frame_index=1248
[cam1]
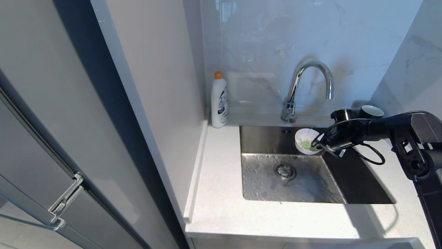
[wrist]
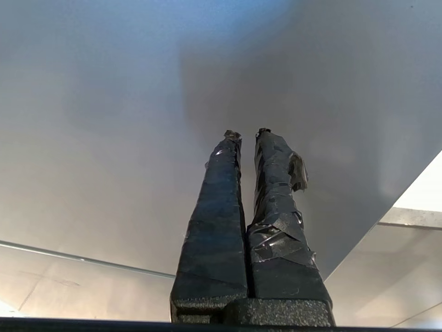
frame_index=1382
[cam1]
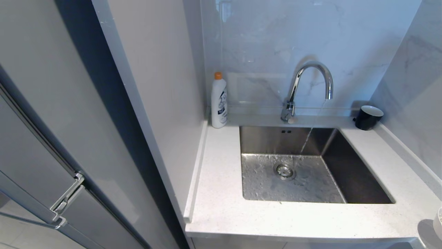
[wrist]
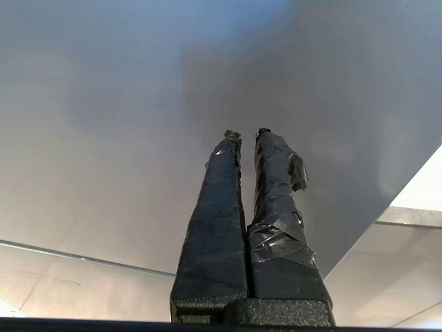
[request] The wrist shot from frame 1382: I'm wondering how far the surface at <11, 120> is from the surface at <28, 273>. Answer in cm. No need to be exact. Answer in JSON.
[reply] {"answer_cm": 33}
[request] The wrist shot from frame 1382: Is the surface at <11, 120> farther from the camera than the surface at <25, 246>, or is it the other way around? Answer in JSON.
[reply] {"answer": "surface at <25, 246>"}
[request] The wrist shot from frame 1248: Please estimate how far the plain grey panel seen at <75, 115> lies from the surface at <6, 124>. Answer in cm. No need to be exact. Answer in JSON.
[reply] {"answer_cm": 8}
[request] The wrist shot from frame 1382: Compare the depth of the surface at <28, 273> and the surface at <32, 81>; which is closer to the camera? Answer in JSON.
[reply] {"answer": "surface at <32, 81>"}
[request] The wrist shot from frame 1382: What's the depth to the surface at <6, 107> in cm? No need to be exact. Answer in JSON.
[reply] {"answer_cm": 26}
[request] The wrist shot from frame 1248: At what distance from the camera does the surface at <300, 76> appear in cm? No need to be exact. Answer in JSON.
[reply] {"answer_cm": 25}
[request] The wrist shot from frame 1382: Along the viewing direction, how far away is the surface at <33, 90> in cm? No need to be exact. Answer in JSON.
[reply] {"answer_cm": 25}
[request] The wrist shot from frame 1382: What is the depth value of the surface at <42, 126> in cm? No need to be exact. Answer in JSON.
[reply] {"answer_cm": 27}
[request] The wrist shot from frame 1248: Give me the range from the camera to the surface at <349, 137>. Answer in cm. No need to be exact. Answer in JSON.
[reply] {"answer_cm": 29}
